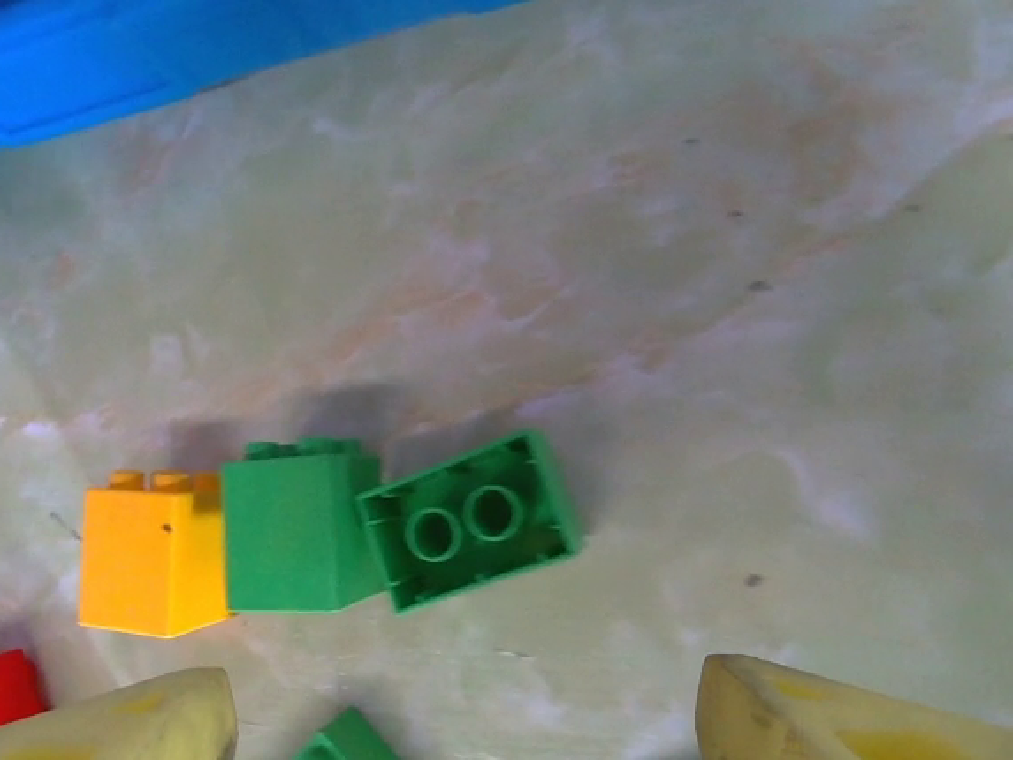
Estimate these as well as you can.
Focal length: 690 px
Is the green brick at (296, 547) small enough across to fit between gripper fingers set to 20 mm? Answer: no
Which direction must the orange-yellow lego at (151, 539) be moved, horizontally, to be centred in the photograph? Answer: right
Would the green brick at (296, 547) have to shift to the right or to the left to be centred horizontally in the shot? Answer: right
